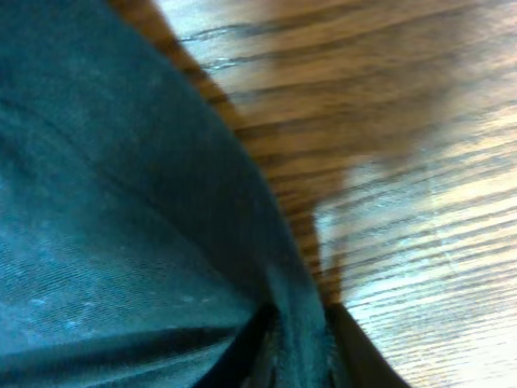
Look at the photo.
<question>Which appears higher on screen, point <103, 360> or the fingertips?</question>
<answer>the fingertips</answer>
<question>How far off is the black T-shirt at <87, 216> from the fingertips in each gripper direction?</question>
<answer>0.044 m to the left, 0.036 m up, 0.008 m back</answer>
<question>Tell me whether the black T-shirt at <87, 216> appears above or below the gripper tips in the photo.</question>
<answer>above</answer>
